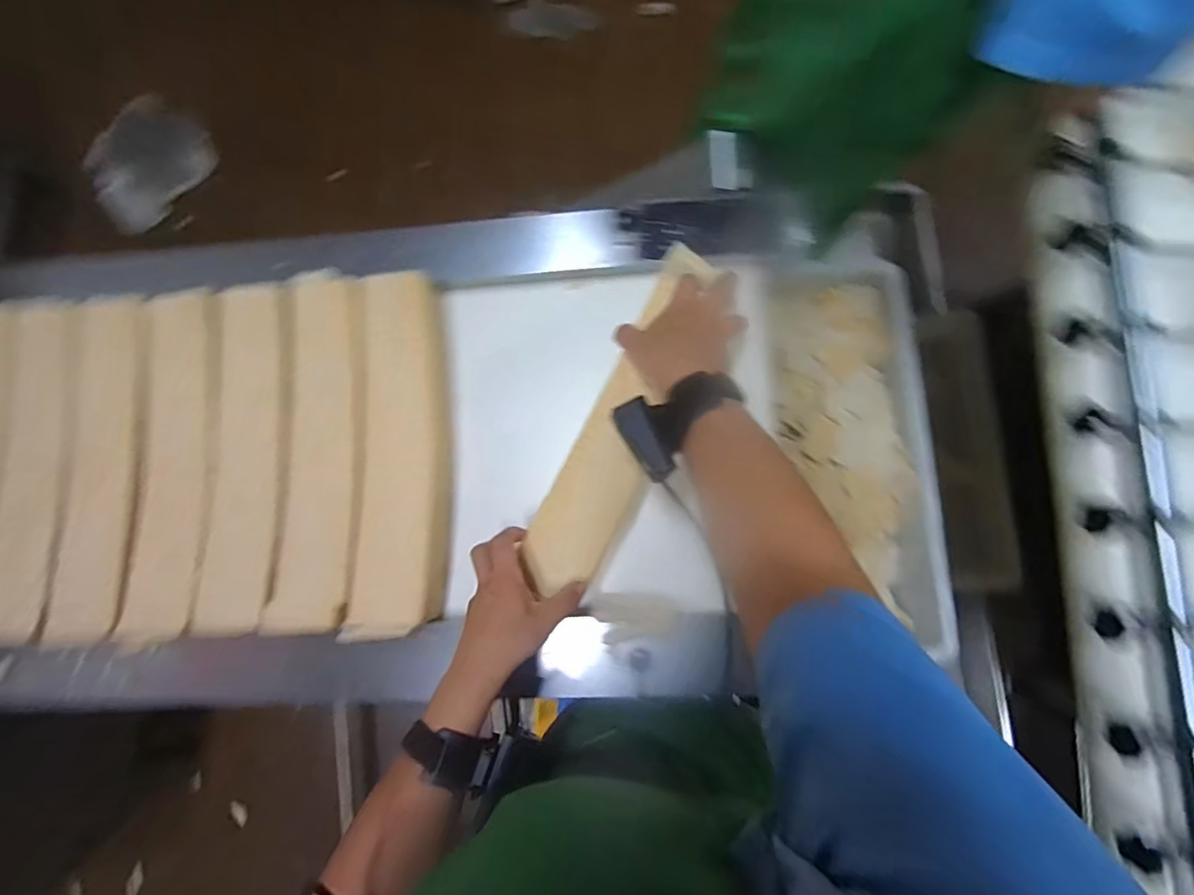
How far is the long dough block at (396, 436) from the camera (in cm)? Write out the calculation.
Edges: (415, 272), (391, 637)
Real size ≈ 38.6 cm
Size in the image = √((415 - 391)² + (637 - 272)²) = 366 px
Focal length ≈ 540 px
Distance from the camera = focal length × real size / size in the image = 540 × 38.6 / 366 = 57.0 cm
